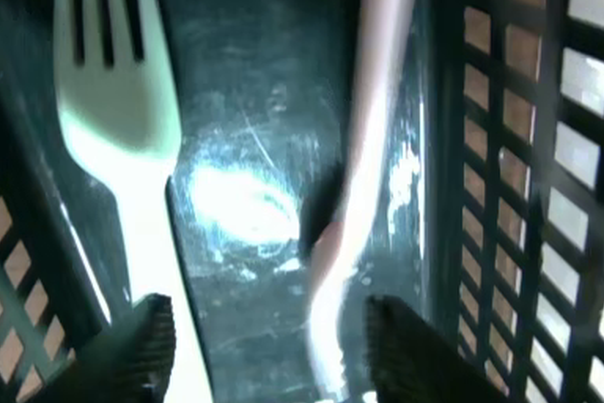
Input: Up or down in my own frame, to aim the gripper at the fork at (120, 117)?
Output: up
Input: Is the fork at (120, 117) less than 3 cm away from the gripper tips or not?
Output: no
